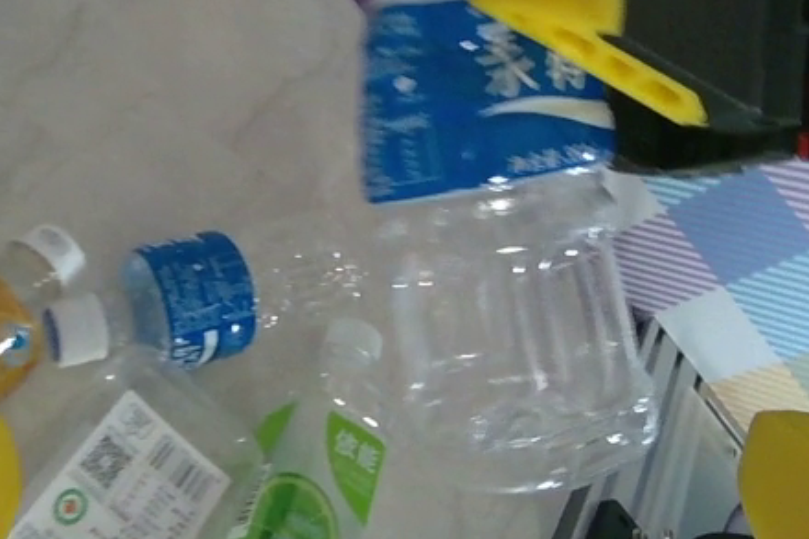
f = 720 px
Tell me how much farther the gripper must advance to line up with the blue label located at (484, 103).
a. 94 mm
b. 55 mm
a
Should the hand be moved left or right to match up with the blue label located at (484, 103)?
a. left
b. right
b
